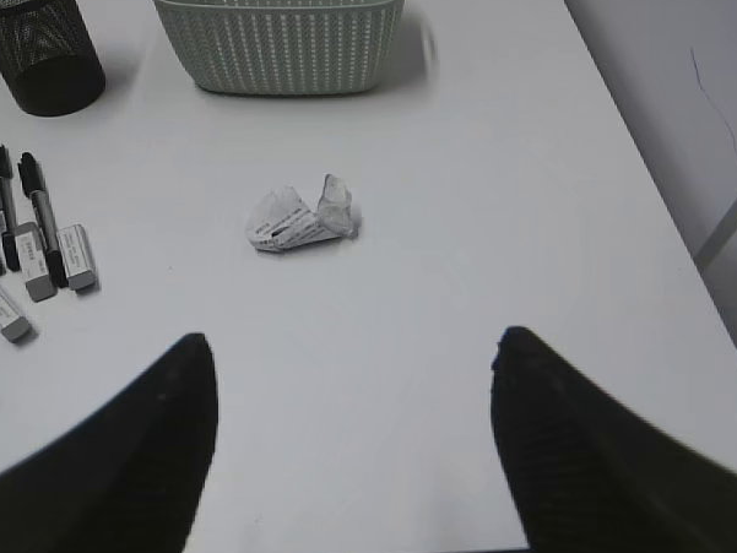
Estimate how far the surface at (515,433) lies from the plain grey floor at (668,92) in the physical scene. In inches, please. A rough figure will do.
19 inches
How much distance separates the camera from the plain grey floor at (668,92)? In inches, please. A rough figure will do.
20 inches
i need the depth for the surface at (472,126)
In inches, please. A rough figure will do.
20 inches
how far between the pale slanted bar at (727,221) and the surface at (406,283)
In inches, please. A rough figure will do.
10 inches
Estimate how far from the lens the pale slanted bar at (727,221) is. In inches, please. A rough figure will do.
17 inches
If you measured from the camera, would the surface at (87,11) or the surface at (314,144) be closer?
the surface at (314,144)
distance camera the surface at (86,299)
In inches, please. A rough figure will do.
16 inches
